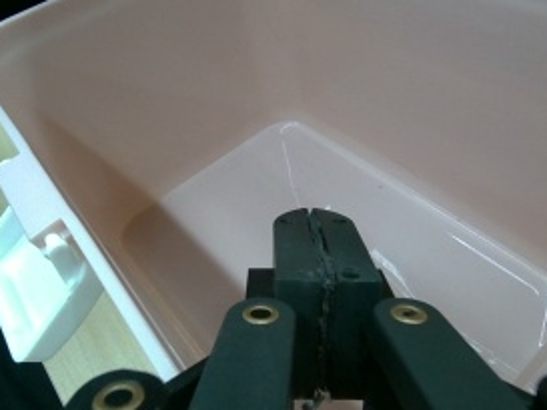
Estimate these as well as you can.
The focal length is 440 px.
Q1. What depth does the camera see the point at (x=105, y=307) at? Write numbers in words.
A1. Twenty-three centimetres.

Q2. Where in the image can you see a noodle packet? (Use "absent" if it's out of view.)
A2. absent

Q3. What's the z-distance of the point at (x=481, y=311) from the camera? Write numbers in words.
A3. Twenty centimetres.

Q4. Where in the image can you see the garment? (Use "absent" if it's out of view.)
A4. absent

